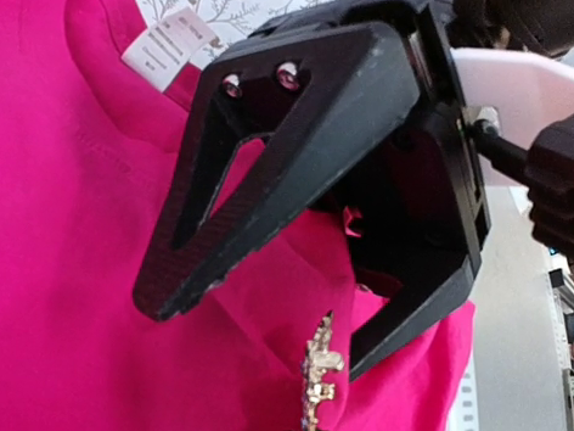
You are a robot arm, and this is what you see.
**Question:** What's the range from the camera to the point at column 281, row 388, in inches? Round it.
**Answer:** 5 in

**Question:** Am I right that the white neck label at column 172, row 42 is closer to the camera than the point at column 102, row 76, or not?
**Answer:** no

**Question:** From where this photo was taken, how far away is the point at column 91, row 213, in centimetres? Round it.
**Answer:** 13 cm

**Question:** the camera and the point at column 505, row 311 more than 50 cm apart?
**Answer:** no

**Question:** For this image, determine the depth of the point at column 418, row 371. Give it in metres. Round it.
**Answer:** 0.22 m

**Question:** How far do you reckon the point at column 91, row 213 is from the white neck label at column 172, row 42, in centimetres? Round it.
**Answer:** 10 cm

